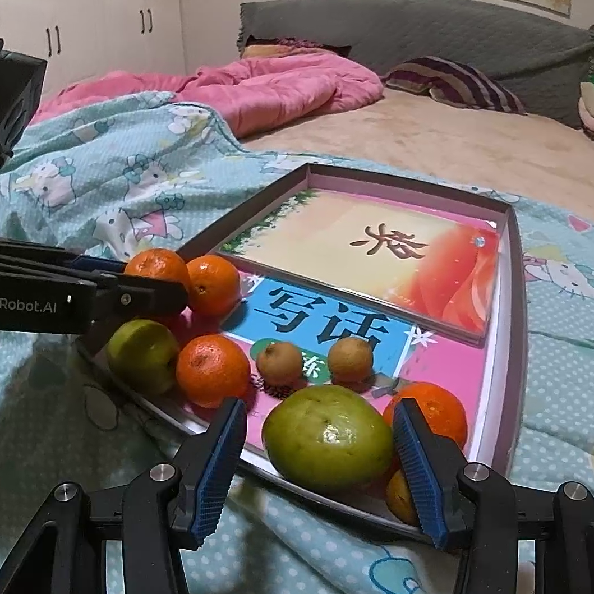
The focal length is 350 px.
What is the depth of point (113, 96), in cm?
70.1
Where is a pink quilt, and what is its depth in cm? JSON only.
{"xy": [259, 95], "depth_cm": 59.1}
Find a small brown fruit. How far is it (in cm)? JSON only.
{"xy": [280, 363], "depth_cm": 16.8}
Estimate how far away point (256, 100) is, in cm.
57.0
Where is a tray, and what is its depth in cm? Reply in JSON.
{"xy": [477, 358], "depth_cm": 19.0}
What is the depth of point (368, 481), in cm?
11.1
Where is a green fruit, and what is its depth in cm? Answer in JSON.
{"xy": [324, 436], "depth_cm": 11.2}
